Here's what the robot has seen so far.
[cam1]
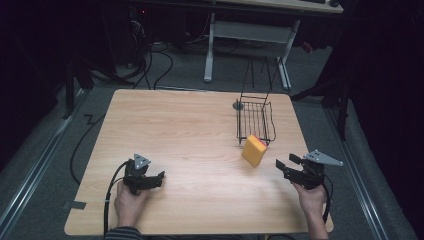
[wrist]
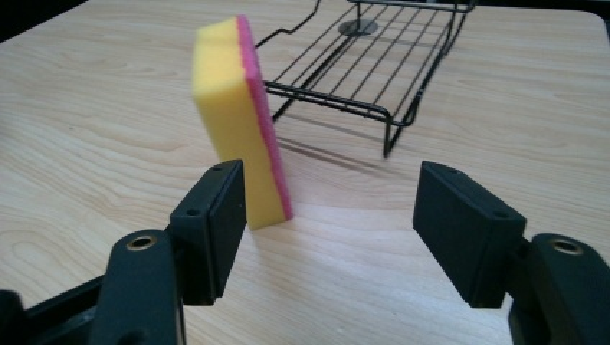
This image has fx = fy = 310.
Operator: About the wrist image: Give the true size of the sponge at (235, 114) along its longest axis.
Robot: 12.1 centimeters
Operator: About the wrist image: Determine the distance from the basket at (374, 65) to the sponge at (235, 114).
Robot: 22.9 centimeters
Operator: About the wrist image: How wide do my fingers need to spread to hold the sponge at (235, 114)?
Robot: 3.0 centimeters
